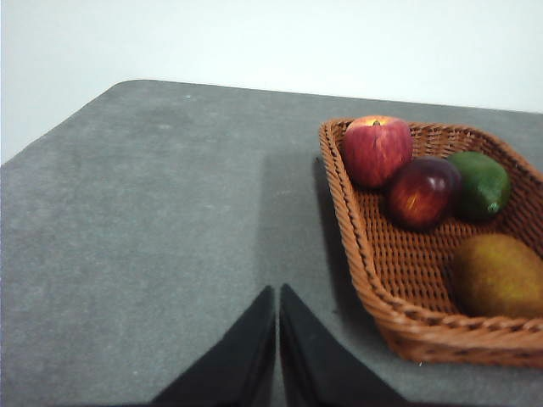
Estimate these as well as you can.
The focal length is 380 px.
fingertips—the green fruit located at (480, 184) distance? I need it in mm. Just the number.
282
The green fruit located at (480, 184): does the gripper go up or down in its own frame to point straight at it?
down
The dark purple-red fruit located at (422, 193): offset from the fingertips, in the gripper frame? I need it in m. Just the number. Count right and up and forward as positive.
[+0.118, -0.033, +0.196]
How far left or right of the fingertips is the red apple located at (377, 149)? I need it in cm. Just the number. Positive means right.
+9.2
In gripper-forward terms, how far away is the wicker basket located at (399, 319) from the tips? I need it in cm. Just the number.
5.8
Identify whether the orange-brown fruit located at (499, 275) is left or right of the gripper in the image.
right
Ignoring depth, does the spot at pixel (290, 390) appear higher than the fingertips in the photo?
no
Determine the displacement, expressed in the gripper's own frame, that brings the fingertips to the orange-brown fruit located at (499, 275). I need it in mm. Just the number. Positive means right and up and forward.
[+137, -55, +106]
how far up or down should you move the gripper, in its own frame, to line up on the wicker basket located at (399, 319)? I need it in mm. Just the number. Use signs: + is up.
-52
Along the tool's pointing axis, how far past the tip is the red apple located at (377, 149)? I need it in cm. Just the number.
25.1
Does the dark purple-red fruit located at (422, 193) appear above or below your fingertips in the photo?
above
